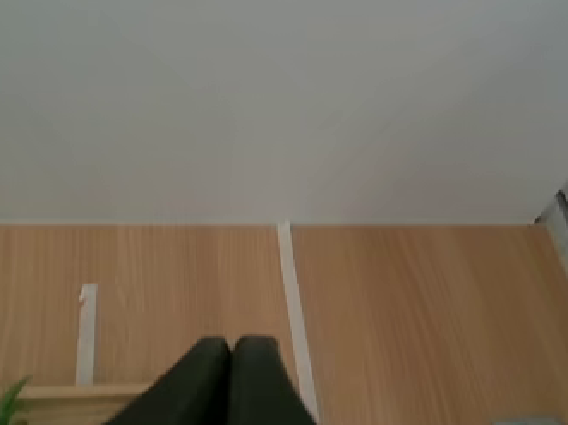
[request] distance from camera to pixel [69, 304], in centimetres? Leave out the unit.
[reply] 52.6
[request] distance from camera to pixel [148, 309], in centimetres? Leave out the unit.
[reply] 53.4
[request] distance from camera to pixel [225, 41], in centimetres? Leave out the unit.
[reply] 42.4
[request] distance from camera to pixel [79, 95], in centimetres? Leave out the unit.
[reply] 45.0
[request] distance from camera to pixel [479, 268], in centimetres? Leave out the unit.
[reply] 61.1
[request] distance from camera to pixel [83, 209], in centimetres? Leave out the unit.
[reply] 55.6
